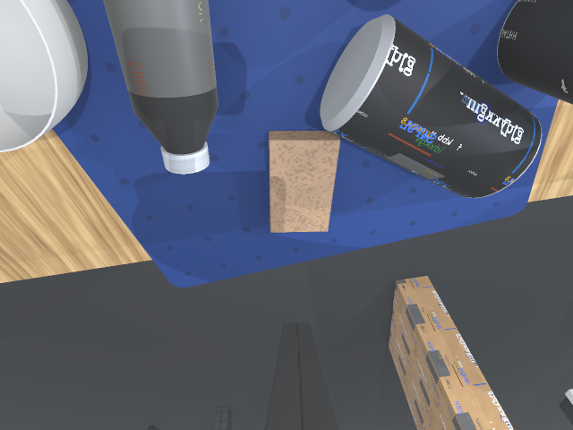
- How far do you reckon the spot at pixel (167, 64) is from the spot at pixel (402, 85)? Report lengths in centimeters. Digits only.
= 12
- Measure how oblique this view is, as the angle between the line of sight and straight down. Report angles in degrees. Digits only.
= 37
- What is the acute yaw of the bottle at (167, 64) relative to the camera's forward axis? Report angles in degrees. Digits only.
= 6
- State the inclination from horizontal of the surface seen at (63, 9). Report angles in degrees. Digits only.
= 80
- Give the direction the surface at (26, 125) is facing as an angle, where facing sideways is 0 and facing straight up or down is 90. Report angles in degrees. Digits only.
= 10
